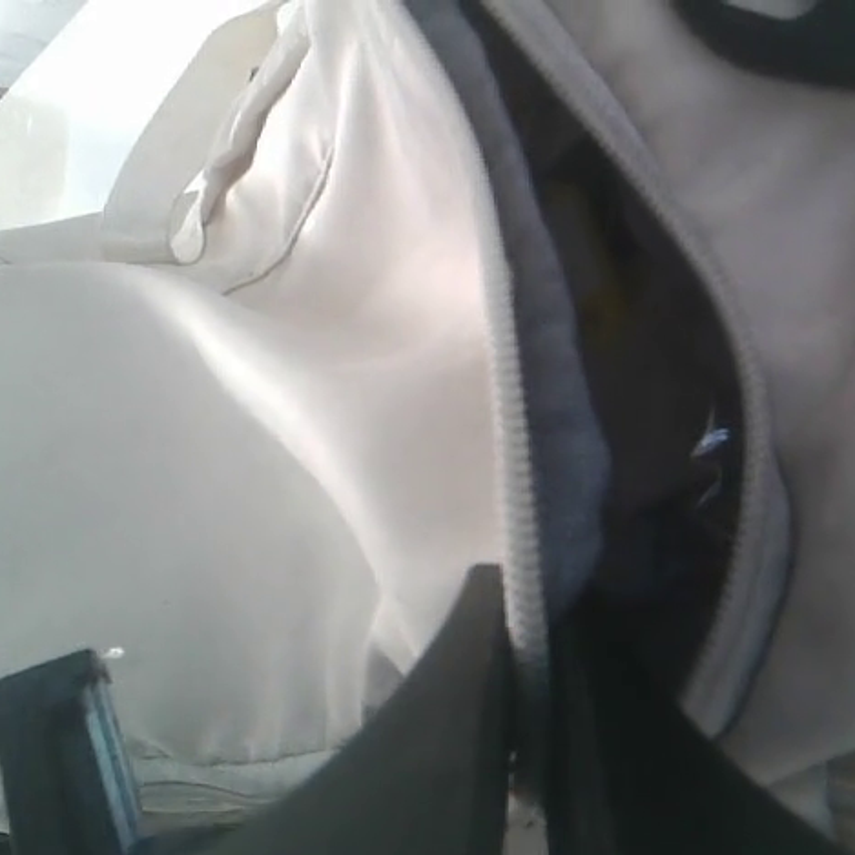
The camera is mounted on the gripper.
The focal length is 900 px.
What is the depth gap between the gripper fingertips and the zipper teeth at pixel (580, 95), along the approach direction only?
1.0 in

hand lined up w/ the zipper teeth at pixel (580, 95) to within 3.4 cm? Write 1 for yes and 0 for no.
0

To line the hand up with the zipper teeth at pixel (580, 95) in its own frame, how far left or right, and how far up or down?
right 0.3 in; up 2.7 in

